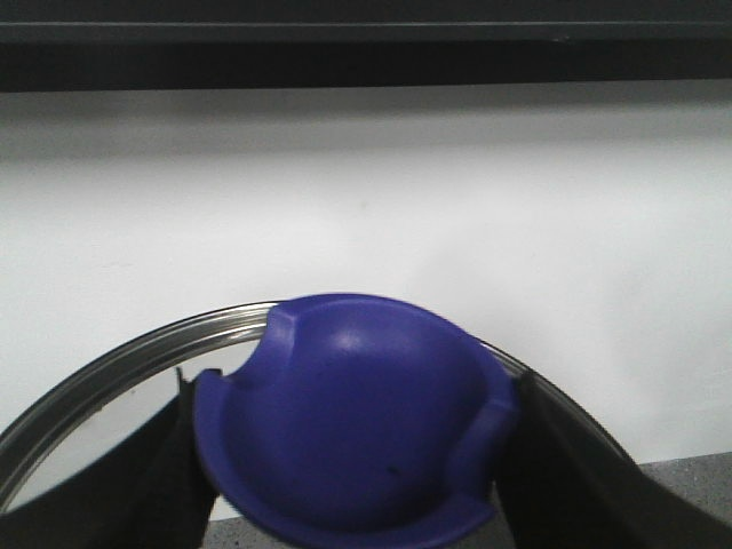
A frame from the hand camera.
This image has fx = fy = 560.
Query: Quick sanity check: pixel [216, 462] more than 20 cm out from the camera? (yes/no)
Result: no
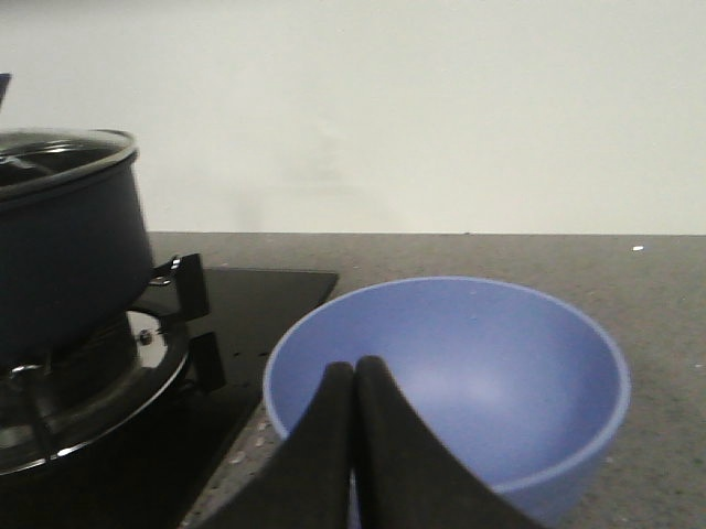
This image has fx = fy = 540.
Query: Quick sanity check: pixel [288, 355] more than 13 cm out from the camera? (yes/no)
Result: yes
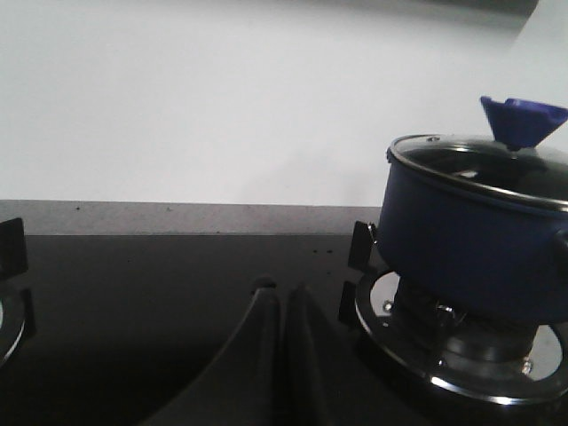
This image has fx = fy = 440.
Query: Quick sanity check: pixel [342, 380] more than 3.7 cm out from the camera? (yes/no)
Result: yes
